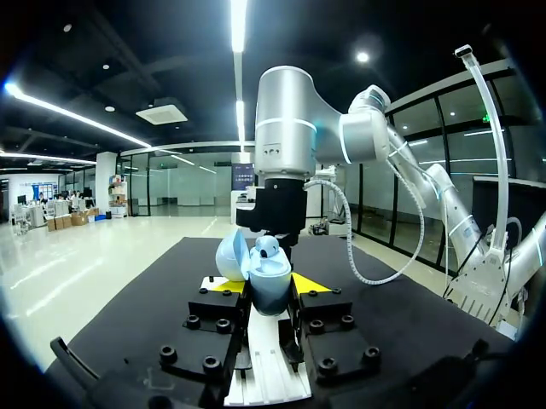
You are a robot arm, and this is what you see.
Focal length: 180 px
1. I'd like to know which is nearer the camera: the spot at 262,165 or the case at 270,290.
The nearer one is the case at 270,290.
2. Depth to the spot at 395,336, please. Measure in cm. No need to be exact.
Somewhere near 17 cm.
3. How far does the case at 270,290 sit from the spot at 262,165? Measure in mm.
That's roughly 196 mm.
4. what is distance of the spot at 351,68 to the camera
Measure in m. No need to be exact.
It's 1.86 m away.
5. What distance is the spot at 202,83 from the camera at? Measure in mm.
2281 mm.
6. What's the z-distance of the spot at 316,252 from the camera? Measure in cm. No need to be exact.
Looks like 57 cm.
